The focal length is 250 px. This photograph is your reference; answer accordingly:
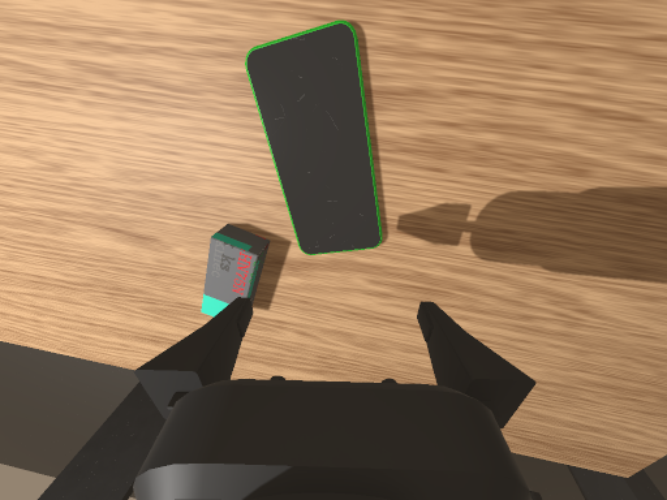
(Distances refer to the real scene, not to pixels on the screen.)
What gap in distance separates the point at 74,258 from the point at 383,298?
0.36 meters

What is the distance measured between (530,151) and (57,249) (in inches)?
18.84

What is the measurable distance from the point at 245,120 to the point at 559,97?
8.47 inches

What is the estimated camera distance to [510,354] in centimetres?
27.3

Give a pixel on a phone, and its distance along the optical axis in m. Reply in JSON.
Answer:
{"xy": [319, 136], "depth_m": 0.187}

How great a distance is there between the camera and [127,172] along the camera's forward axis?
0.768ft

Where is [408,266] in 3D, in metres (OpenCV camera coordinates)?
(0.070, 0.015, 0.238)

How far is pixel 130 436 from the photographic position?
1.36m

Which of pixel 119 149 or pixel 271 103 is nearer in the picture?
pixel 271 103

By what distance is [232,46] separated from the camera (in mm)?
175

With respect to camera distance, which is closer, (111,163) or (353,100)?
(353,100)

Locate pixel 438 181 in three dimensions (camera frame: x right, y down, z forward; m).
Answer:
(0.082, -0.053, 0.198)

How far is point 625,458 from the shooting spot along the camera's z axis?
329mm

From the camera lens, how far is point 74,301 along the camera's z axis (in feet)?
1.11

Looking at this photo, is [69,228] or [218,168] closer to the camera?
[218,168]

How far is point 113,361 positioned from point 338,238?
428 millimetres

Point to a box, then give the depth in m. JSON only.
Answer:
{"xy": [232, 267], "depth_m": 0.231}

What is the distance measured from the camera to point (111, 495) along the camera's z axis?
1.17 metres

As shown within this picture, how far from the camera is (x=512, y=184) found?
19.1 cm
